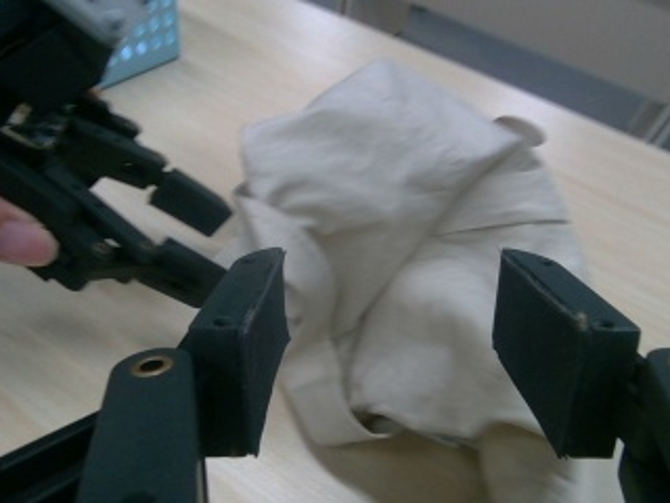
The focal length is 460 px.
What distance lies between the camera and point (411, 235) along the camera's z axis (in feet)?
0.661

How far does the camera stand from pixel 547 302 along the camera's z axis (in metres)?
0.079

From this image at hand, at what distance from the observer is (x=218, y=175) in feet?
1.048

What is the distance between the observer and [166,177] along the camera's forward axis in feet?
0.784

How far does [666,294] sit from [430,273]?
0.212m

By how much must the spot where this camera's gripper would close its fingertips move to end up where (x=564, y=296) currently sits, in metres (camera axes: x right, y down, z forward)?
(0.028, 0.001, -0.034)

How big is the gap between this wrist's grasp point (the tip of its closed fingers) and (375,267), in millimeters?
95

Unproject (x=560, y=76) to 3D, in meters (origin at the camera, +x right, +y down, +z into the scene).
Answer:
(1.119, -0.870, 2.218)

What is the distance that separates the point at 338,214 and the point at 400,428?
0.333ft

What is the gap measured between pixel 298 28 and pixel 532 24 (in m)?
1.298

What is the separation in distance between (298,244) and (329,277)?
0.069 feet

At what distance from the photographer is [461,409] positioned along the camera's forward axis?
0.184 meters

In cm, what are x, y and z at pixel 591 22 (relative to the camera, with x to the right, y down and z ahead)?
(79.2, -70.9, 137.2)

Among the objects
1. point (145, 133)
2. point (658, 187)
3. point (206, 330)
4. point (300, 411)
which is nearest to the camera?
point (206, 330)

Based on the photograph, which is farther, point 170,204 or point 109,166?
point 170,204

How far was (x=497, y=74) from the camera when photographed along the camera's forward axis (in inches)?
83.60

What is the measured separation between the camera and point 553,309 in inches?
3.05

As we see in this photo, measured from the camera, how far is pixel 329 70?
44.5cm

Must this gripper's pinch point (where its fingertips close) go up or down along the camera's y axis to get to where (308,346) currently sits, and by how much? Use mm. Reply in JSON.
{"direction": "down", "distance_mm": 37}

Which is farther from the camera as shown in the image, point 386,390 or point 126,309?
point 126,309

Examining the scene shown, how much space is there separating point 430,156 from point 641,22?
1533mm

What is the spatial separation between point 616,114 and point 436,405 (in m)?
2.327

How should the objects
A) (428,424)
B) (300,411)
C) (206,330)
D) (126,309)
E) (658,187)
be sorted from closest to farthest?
(206,330) < (428,424) < (300,411) < (126,309) < (658,187)

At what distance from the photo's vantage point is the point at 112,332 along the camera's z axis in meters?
0.230

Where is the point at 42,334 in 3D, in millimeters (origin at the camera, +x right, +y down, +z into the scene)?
(-142, 40, 224)

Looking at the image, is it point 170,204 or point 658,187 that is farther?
point 658,187

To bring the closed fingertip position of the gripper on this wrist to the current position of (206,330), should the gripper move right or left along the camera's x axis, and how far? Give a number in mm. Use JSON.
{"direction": "left", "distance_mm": 32}
